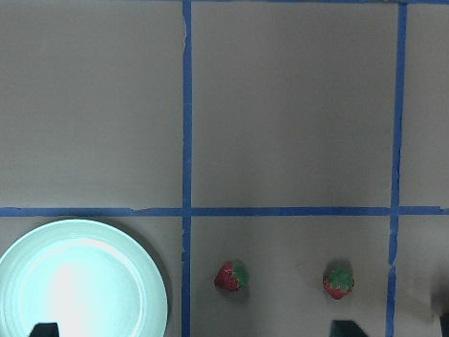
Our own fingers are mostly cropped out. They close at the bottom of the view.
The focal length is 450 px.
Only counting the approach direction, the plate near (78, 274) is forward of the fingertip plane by 329mm.
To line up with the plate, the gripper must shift left.
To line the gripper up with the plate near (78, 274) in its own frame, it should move 112mm to the left and 84mm down.
